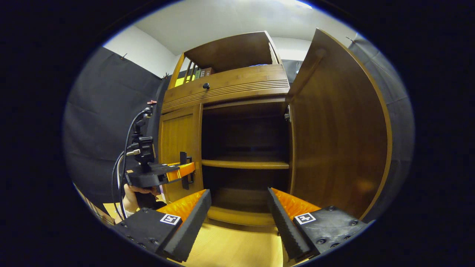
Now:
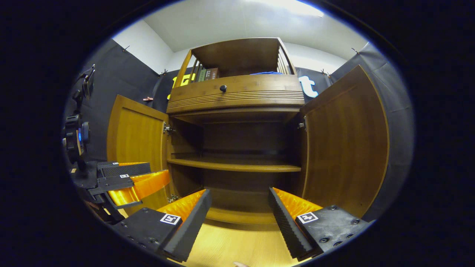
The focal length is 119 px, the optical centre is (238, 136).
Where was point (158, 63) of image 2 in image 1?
[159, 68]
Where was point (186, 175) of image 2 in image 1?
hidden
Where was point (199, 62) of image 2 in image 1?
[193, 63]
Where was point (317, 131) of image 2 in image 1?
[299, 120]
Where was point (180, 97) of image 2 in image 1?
[172, 98]
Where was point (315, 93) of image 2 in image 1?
hidden
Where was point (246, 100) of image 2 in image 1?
[227, 95]
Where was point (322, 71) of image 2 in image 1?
hidden
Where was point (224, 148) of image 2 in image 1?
[222, 145]
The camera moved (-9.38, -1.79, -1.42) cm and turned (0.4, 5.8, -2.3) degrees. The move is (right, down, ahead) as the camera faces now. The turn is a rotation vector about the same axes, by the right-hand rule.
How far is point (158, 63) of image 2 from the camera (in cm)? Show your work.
Same point in image 1: (159, 68)
Lens distortion: too large to triangulate
Depth ≈ 122.5 cm
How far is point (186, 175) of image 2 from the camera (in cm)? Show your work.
Same point in image 1: hidden, so can't triangulate
Depth ≈ 60.8 cm
